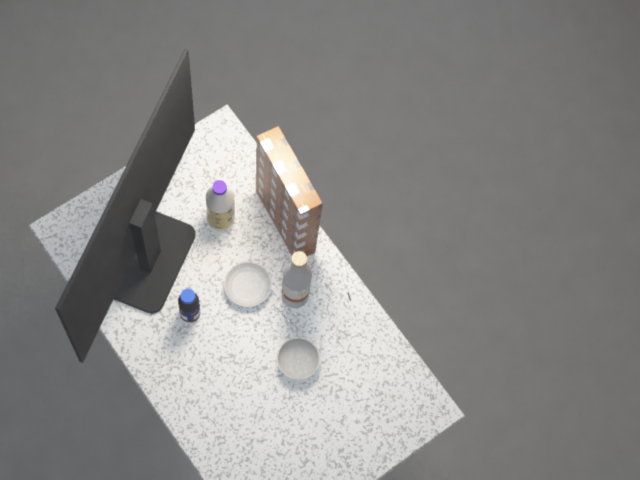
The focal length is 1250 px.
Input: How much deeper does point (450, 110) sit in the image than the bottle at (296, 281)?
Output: about 1.13 metres
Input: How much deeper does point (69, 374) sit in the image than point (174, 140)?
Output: about 0.77 metres
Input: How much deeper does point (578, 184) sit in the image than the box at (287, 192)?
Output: about 1.13 metres
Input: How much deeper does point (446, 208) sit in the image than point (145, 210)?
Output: about 1.11 metres
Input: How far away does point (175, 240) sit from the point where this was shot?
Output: about 2.74 metres
